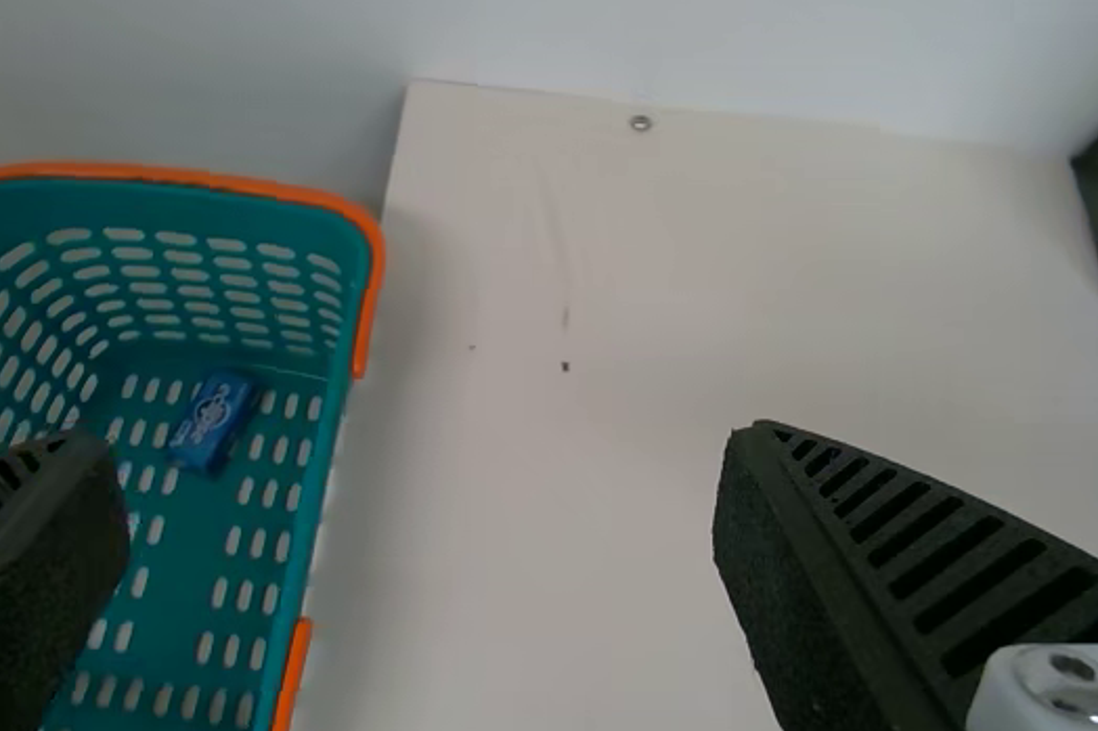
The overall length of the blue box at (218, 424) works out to 78 millimeters.
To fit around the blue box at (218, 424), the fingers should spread 43 millimeters.
